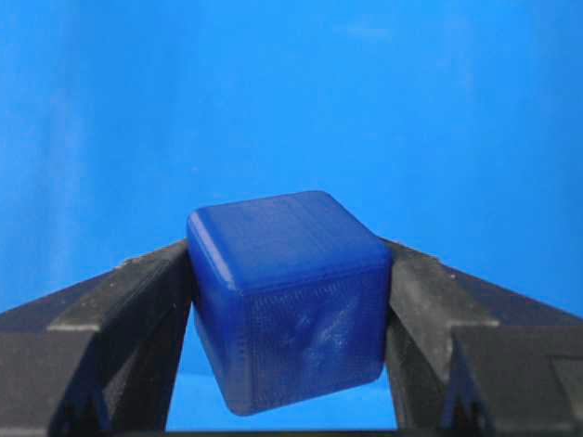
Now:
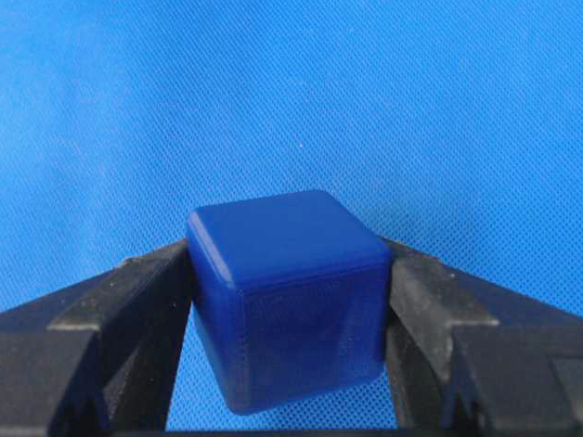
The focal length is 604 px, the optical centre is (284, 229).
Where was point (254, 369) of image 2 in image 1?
moved
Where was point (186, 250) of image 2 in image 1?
on the gripper
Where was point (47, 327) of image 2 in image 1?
on the gripper
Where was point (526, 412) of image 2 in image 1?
on the gripper
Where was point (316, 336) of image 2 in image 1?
moved
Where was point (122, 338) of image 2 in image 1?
on the gripper
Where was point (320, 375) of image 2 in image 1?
moved
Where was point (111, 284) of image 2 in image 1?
on the gripper
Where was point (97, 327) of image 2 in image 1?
on the gripper
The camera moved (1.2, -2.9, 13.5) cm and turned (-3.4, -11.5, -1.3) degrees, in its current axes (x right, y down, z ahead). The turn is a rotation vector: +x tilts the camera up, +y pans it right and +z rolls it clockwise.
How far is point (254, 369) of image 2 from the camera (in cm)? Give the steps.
Same point in image 1: it moved, so can't triangulate
Depth: about 13.1 cm
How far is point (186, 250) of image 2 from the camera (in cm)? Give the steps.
Same point in image 1: it moves with the camera, so can't triangulate
Depth: about 14.6 cm
